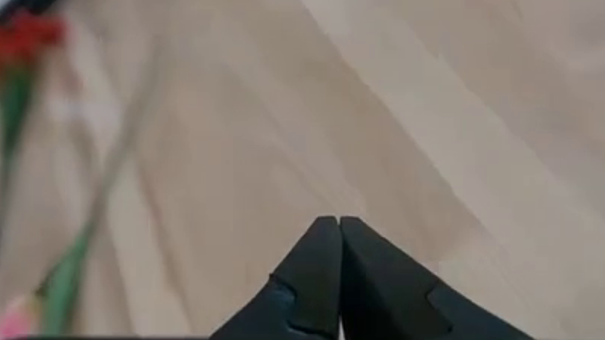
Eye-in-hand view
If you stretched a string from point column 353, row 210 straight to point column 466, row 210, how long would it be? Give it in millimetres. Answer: Around 68mm.
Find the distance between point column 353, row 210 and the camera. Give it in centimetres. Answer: 31cm or so.
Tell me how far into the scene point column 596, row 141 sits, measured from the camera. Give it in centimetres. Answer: Around 25cm.
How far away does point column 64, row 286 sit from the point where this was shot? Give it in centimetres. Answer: It's about 39cm away.
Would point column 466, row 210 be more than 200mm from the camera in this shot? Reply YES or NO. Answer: YES.
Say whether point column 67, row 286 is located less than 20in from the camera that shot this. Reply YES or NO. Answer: YES.
